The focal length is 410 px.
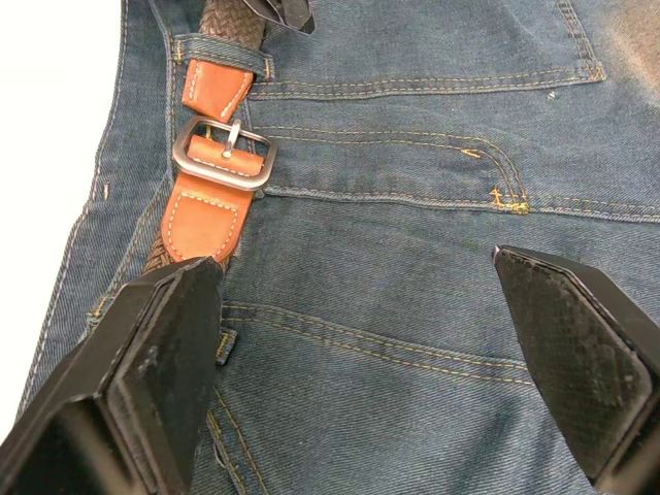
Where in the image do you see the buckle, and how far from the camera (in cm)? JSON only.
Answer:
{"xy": [224, 157], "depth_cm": 15.0}

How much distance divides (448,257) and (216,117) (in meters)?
0.11

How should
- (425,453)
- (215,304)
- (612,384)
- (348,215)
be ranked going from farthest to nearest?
(348,215) → (425,453) → (215,304) → (612,384)

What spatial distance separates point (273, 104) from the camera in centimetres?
18.8

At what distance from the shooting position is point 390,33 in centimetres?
21.1

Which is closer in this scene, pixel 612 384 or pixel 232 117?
pixel 612 384

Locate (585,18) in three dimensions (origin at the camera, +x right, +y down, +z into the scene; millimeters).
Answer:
(142, -127, 223)

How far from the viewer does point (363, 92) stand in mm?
199

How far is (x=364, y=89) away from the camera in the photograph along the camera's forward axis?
0.656ft

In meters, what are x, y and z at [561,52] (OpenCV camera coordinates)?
(0.124, -0.104, 0.214)

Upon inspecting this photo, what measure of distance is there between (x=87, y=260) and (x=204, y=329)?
9.4cm

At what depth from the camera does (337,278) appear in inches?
6.15

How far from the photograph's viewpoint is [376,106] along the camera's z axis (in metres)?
0.20

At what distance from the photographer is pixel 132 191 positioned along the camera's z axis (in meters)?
0.17

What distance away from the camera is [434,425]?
139mm

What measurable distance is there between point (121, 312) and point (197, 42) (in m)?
0.13

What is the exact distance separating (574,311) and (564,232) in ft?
0.39

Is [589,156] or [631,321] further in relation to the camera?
[589,156]
